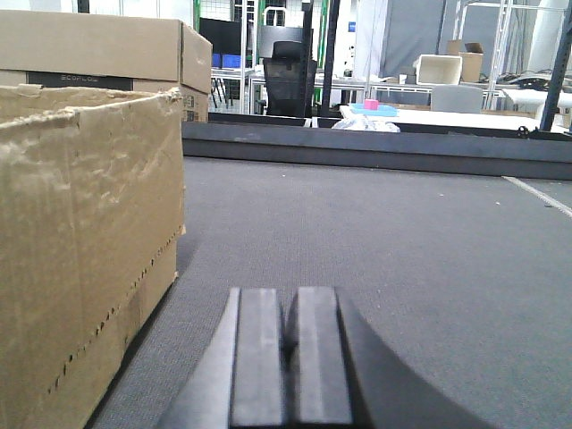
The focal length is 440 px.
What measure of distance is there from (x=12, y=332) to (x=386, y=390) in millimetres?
183

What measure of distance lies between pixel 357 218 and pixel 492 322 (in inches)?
11.36

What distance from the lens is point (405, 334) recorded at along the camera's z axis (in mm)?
402

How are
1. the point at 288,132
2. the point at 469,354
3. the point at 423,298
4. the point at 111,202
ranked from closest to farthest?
the point at 111,202
the point at 469,354
the point at 423,298
the point at 288,132

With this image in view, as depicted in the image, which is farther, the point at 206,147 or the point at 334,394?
the point at 206,147

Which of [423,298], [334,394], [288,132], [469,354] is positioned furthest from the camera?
[288,132]

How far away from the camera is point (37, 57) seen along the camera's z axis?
3.686 ft

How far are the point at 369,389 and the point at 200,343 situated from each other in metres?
0.320

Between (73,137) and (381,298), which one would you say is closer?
(73,137)

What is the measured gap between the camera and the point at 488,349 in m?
0.384

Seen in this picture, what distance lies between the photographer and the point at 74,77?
112.5 cm

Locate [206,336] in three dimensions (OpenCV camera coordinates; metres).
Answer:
(-0.068, 0.118, 0.382)

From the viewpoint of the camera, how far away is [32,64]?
113.1 centimetres

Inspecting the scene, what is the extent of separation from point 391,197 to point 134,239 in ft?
1.848

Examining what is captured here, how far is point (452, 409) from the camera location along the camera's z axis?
0.229 ft

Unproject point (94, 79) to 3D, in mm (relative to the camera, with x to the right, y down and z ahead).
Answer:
(-482, -302, 1119)

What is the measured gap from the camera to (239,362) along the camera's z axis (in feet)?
0.283

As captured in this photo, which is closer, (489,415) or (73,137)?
(73,137)

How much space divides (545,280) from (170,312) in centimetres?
41.7

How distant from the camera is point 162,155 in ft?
1.263

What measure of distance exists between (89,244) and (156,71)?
0.915m

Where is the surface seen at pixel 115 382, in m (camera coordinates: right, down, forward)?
(-0.122, 0.131, 0.319)

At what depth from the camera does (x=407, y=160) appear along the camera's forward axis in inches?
41.25
